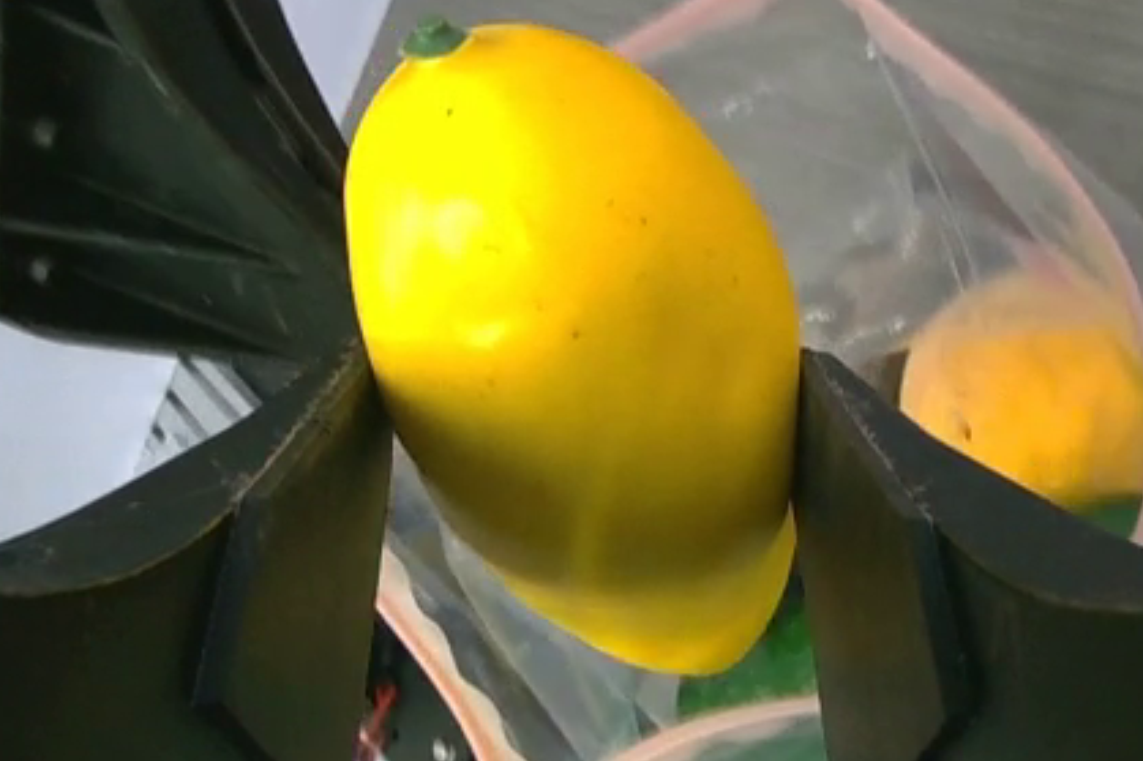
Quick check: the yellow lemon located at (x=574, y=334) wider than 10cm?
A) Yes
B) No

B

How far away does the yellow lemon located at (x=574, y=334) sit from the point where this was shot?
A) 11.7cm
B) 3.0cm
C) 5.9cm

A

